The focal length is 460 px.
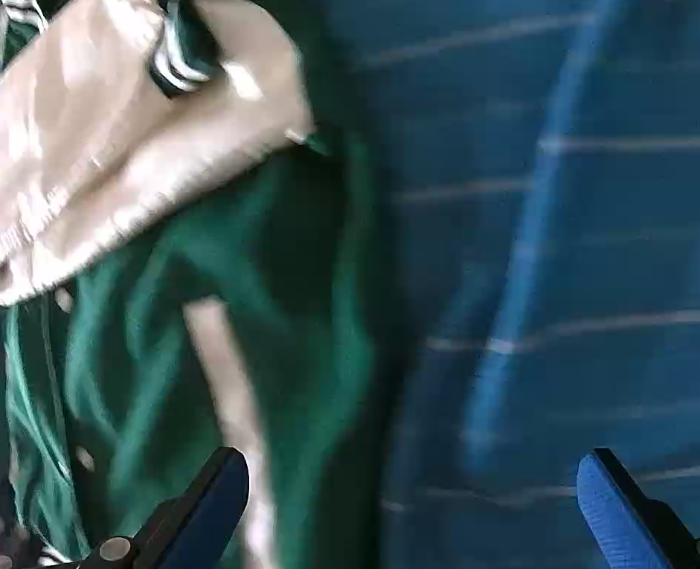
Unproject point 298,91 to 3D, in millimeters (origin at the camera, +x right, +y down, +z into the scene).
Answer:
(-26, -92, 203)

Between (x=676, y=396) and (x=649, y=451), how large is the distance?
26 millimetres

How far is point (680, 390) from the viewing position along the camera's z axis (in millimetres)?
142

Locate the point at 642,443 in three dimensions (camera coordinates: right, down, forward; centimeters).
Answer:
(11.7, 6.3, 14.9)

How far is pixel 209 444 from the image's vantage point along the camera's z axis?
255 mm

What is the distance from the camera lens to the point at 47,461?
368 millimetres

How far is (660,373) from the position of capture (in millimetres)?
146

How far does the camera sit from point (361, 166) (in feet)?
0.66

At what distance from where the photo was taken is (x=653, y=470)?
146mm

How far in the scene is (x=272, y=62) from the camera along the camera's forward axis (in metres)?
0.21

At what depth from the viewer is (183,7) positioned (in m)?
0.20
